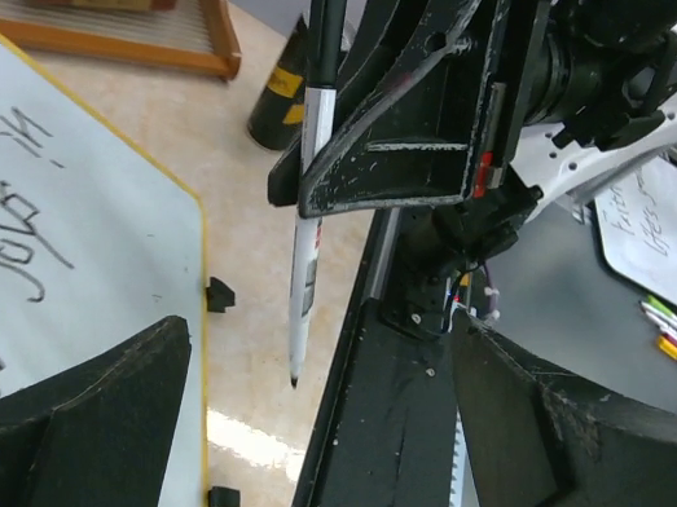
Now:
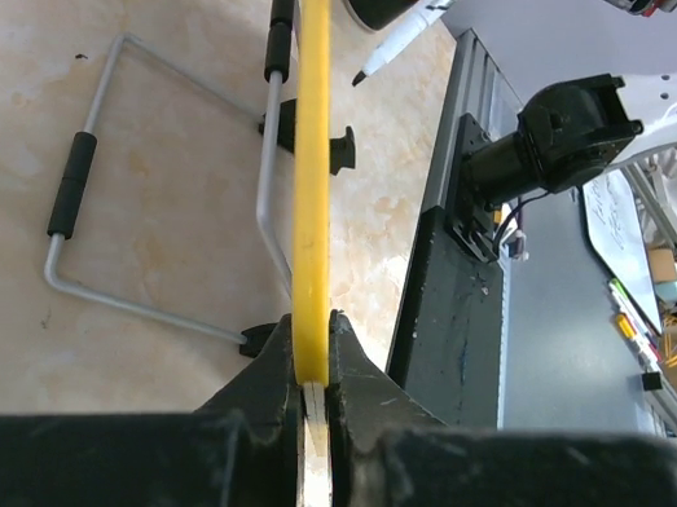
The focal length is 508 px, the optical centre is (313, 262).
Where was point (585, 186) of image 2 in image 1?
[600, 201]
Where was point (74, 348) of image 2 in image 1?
out of view
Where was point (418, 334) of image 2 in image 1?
[340, 440]
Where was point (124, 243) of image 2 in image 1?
hidden
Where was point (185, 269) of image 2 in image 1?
hidden
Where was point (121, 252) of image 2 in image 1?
hidden
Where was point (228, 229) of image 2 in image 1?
hidden
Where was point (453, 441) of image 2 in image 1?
on the gripper
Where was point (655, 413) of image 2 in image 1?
out of view
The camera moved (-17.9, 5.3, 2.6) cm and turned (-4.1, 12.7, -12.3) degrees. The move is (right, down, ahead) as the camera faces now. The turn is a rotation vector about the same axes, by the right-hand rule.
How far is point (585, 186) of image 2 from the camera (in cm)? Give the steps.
Match in image 1: (600, 201)
Lens distortion: small
Without the rotation = (600, 201) rotated by (4.1, -12.7, 12.3) degrees = (477, 217)
Parallax in x = 477 − 585 = -108 px
Pixels from centre = 477 − 313 = 164 px
Depth = (focal length × move right − pixels from centre × move ahead) / parallax = (508 × (-17.9) − 164 × 2.6) / (-108) = (-9093.2 − 426.4) / (-108) = -9519.6 / (-108) = 88.1 cm
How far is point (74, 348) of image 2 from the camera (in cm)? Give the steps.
Match in image 1: out of view, so can't triangulate
Depth by eye ≈ 20.8 cm
